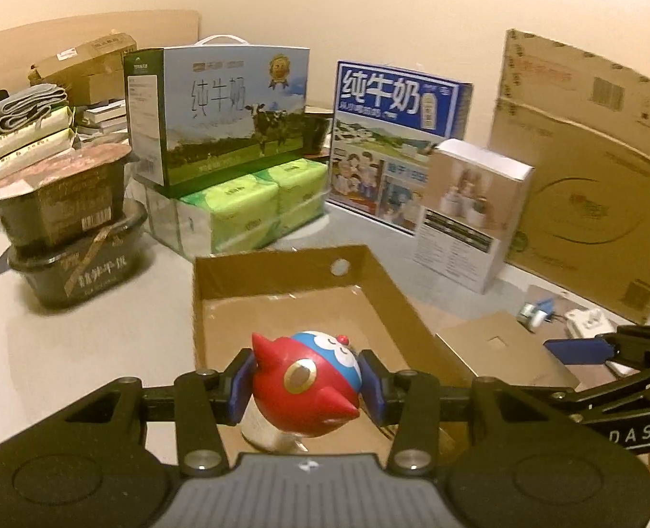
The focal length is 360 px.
estimated depth of the spot at pixel (77,11):
889 millimetres
d(the spot at pixel (230,3), the spot at pixel (521,334)):
1769 millimetres
the spot at pixel (230,3) depth (from camera):
1307 millimetres
the spot at pixel (143,64) distance to camera:
352 millimetres
lens-to-spot at pixel (163,215) distance:
472 millimetres
